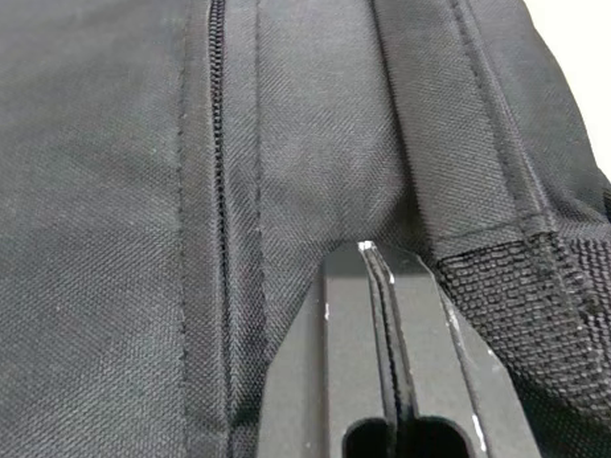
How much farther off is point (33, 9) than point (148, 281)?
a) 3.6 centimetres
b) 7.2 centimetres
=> b
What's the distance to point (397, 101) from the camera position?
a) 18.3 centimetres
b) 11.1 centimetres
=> b
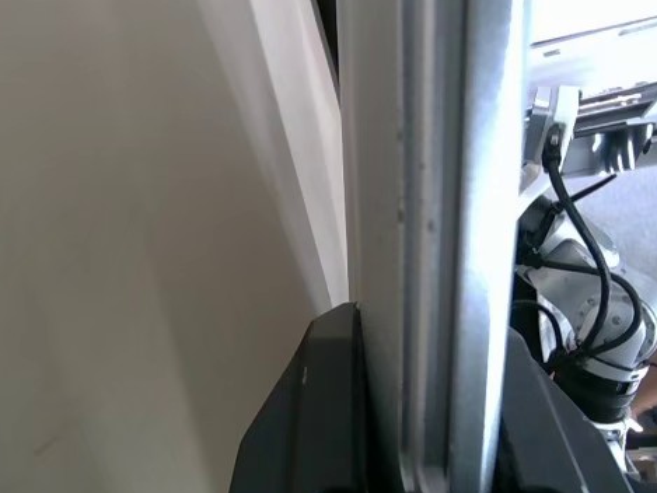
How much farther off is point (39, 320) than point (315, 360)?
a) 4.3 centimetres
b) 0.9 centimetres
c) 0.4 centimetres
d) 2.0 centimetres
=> a
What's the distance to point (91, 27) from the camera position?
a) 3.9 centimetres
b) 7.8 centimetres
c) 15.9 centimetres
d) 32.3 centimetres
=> c
